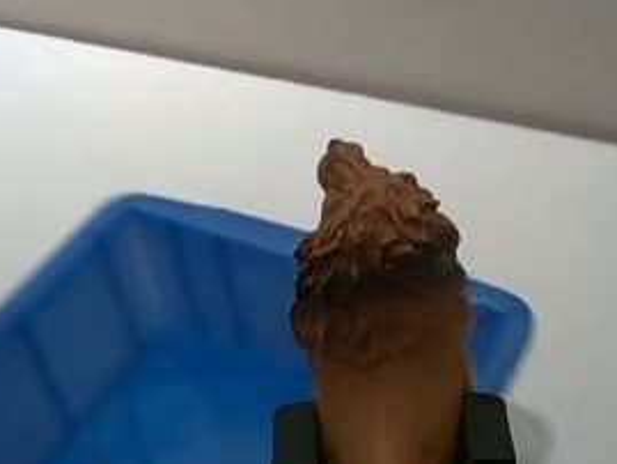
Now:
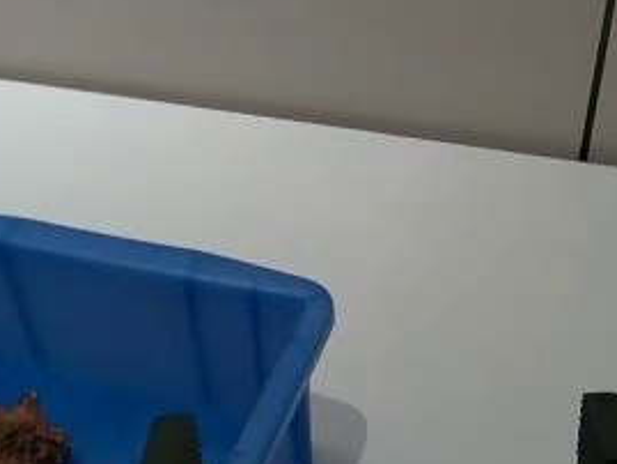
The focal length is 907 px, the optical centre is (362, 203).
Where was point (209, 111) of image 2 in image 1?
[404, 106]
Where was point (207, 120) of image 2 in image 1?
[402, 115]
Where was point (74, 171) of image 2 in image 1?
[275, 160]
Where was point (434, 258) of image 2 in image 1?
out of view
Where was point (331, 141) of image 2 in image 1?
[524, 142]
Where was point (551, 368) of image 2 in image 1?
out of view
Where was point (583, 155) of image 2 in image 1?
out of view
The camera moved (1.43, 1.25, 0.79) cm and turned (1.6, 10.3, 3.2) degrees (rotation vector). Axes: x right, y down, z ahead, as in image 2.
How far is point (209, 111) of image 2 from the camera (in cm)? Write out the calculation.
Same point in image 1: (404, 106)
Lens distortion: small
With the camera's turn undone = (404, 106) rotated by (-1.6, -10.3, -3.2) degrees = (236, 133)
Shift in x = 236 - 209 = 27 px
Pixels from centre = 236 - 362 = -126 px
Depth = (focal length * move right - pixels from centre * move ahead) / shift = (907 * 1.43 - (-126) * 0.79) / 27 = (1297.01 - (-99.54)) / 27 = 1396.55 / 27 = 51.7 cm
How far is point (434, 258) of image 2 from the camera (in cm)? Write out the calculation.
Same point in image 1: out of view, so can't triangulate
Estimated depth ≈ 42.2 cm
